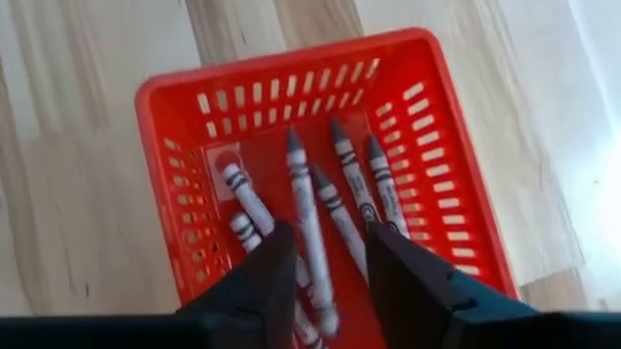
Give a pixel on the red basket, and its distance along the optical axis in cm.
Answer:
[307,185], 17.6 cm

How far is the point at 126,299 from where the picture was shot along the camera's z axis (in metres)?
0.164

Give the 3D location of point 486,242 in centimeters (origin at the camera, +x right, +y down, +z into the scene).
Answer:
(6.6, 2.6, 14.2)

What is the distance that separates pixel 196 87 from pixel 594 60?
0.237m

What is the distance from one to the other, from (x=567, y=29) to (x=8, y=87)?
1.002ft

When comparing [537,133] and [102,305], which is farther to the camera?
[537,133]

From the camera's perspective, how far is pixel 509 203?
206 millimetres

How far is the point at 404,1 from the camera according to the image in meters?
0.209

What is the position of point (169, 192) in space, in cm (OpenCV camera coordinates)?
(-4.6, 0.6, 12.0)

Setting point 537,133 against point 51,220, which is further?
point 537,133

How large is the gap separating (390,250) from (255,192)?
4.14 inches

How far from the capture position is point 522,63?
0.716 feet

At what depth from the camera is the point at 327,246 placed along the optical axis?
181 mm

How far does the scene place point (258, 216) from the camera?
0.170m

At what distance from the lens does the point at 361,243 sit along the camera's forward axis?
0.585 feet

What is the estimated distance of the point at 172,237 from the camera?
11.8 cm

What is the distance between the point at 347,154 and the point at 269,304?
128 millimetres
